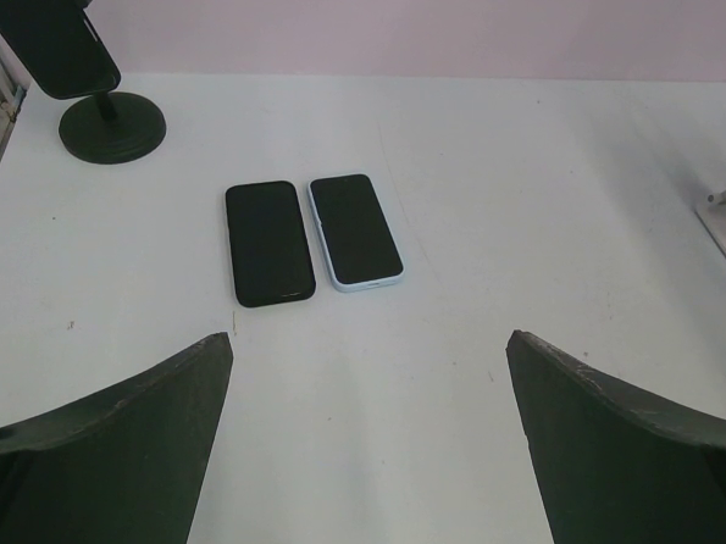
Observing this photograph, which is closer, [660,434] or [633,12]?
[660,434]

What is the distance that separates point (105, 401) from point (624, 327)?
1.649 feet

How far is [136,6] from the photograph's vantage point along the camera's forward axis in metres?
0.559

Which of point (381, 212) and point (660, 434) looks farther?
point (381, 212)

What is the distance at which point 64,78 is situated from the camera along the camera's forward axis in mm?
443

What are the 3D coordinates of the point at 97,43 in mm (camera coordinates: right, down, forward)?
(-233, -200, 423)

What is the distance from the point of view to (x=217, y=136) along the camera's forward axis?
0.574 m

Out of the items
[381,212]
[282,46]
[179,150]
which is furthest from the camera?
[282,46]

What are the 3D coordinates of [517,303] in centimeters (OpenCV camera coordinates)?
(15.9, 3.2, 48.3)

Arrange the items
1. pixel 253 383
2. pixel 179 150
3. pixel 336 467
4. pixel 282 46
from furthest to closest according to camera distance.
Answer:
pixel 282 46 > pixel 179 150 > pixel 253 383 > pixel 336 467

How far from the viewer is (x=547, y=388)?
0.377ft

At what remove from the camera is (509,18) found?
63.4 centimetres

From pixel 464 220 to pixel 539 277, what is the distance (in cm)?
10.5

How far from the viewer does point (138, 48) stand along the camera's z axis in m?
0.599

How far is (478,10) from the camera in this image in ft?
2.029

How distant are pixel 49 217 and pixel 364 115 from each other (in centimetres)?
37.8

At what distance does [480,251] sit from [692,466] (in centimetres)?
46.4

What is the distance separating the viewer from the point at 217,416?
137mm

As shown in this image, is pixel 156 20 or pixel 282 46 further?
pixel 282 46

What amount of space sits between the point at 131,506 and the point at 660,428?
0.308 ft

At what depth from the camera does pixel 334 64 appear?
653 millimetres

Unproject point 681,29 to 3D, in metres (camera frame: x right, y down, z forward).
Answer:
(0.465, -0.354, 0.684)

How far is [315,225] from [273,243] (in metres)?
0.053
